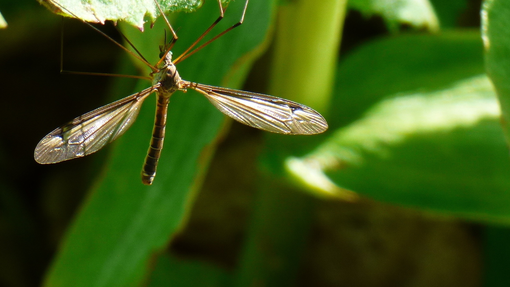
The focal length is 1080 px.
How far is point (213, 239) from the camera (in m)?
0.183
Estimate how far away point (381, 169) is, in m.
0.145
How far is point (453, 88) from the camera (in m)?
0.154
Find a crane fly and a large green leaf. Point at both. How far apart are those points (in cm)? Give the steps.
Crane fly: at (169, 83), depth ≈ 14.5 cm
Large green leaf: at (413, 132), depth ≈ 14.8 cm
Offset across the image ≈ 3.4 cm
Depth offset = 14.8 - 14.5 = 0.3 cm
Straight-line distance = √(offset across the image² + depth offset²) = √(3.4² + 0.3²) = 3.4 cm
